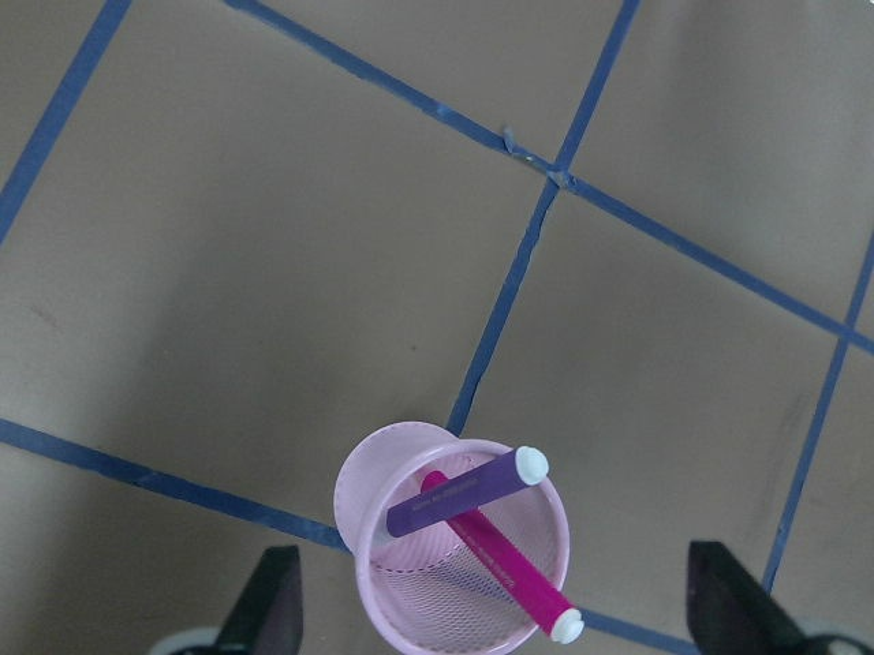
**Question:** With the gripper fingers opening to 3 cm, is the purple pen near (x=520, y=470) narrow enough to fit between them?
**Answer:** yep

**Question:** To drag the purple pen near (x=520, y=470) across to the pink pen near (x=560, y=620), does it go up or down in the image?
**Answer:** down

